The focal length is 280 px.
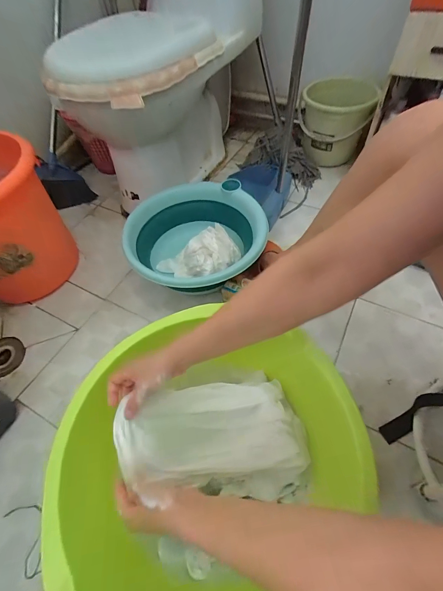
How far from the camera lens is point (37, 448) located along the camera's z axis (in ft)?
1.823

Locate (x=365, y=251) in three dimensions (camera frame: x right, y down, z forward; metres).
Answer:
(0.143, -0.044, 0.276)

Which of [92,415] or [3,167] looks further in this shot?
[3,167]

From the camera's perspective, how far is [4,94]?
793 millimetres

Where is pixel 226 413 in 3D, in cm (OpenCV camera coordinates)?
(0.9, 20.6, 48.3)

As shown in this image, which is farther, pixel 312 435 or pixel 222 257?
pixel 222 257

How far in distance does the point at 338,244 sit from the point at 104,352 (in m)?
0.618

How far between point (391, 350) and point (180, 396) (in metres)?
0.483

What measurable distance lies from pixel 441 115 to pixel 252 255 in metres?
0.625

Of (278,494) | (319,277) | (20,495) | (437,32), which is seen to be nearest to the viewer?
(319,277)

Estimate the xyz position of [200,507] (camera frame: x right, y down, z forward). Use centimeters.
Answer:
(-2.4, 23.9, 31.2)

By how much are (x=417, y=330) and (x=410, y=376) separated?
0.431ft

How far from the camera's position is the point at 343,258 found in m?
0.286

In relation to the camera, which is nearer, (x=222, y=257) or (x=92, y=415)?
(x=92, y=415)

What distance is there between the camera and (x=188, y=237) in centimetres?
88.0

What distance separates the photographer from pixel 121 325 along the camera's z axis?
73.1cm

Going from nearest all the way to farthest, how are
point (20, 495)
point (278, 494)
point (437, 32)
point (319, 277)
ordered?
point (319, 277) < point (278, 494) < point (20, 495) < point (437, 32)

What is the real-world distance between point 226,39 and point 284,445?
94.0 cm

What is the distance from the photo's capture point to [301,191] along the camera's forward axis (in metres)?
1.000

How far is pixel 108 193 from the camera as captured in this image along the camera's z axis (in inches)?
39.47

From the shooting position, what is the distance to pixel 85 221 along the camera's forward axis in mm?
927

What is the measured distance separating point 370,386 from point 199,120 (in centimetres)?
87.2

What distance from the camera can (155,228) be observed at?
796 mm
